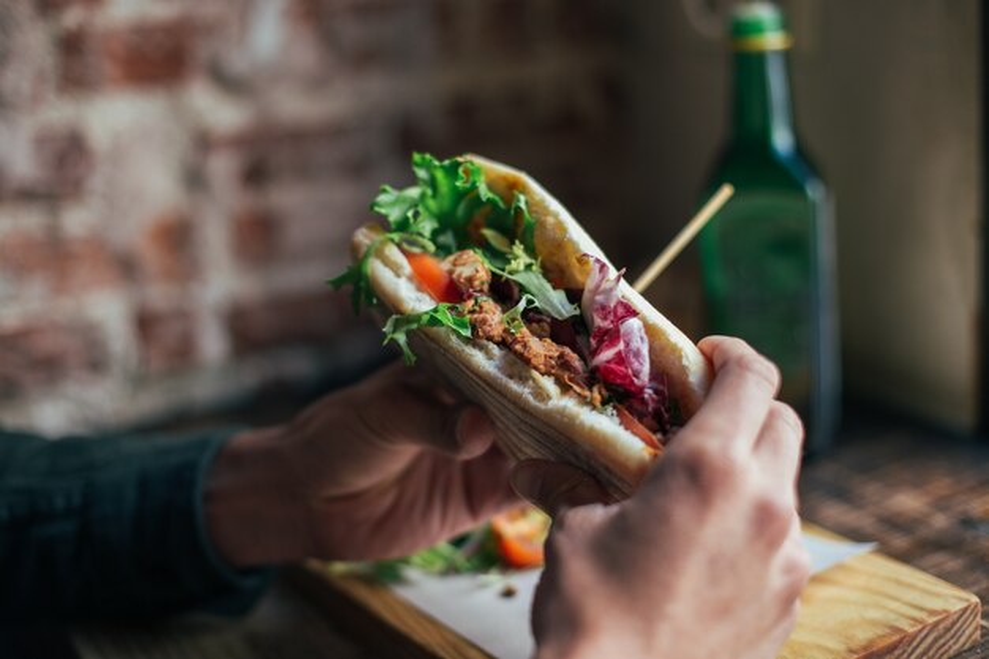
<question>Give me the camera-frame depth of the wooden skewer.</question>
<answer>34.3 inches</answer>
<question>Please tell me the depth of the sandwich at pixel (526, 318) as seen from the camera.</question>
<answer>33.0 inches</answer>
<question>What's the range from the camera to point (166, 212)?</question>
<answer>49.5 inches</answer>
